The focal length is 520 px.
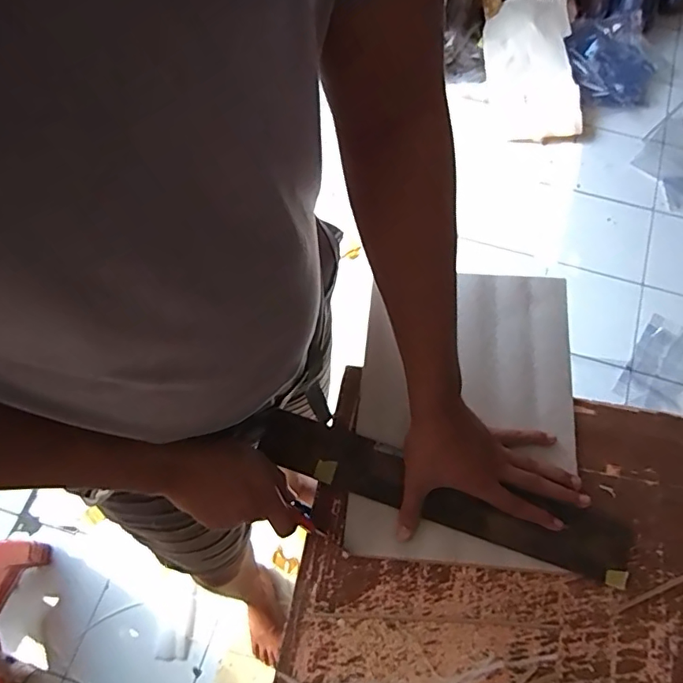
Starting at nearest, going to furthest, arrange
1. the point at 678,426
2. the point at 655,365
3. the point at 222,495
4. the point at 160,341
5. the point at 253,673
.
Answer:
the point at 160,341
the point at 222,495
the point at 678,426
the point at 253,673
the point at 655,365

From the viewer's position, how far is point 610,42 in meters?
2.071

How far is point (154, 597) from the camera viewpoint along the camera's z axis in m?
1.312

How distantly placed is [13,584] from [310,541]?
3.713 ft

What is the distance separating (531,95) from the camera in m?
1.960

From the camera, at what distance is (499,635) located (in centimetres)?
46.5

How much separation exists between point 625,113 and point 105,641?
239.1cm

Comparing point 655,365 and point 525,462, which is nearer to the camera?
point 525,462

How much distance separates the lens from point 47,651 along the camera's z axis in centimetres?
128.5

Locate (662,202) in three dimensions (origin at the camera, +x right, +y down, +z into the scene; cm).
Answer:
(112.3, -48.1, 179.2)

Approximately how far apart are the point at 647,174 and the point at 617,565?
177.6 cm

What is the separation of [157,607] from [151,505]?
916 mm

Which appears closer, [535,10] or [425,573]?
[425,573]

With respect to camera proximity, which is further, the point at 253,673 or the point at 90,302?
the point at 253,673

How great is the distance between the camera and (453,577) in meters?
0.491

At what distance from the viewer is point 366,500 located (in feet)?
1.736

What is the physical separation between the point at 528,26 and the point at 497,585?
2.117 metres

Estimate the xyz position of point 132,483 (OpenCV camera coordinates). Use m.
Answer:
(-0.182, 0.125, 0.456)

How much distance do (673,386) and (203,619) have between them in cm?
147.7

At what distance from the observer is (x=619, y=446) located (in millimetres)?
530

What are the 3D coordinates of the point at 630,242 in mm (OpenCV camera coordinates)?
(982, -330, 1734)

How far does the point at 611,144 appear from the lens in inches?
73.71

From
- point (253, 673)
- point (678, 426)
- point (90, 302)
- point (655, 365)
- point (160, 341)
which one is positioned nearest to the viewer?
point (90, 302)
